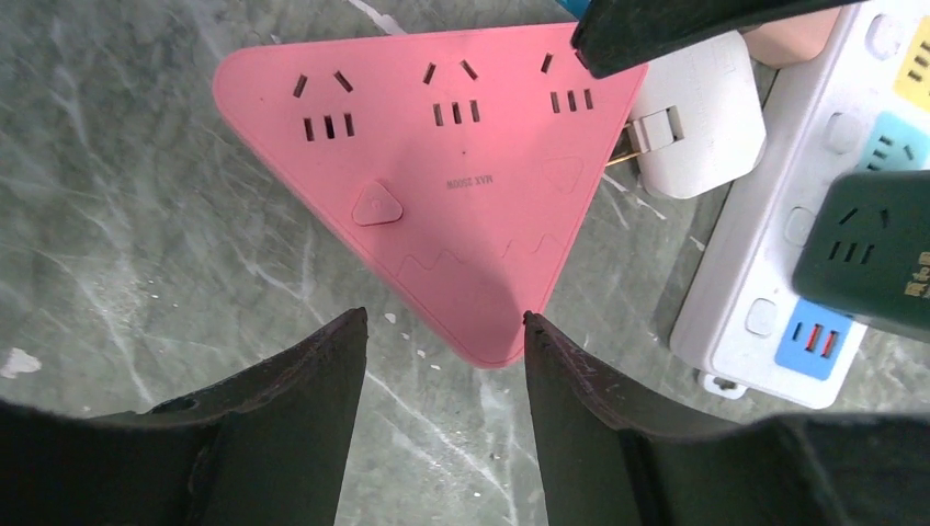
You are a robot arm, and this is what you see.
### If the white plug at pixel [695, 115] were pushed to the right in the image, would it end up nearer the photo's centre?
no

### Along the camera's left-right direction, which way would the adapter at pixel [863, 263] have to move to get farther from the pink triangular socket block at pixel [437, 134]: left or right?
right

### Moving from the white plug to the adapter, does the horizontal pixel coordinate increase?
yes

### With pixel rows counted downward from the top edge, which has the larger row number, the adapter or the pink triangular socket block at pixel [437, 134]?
the adapter

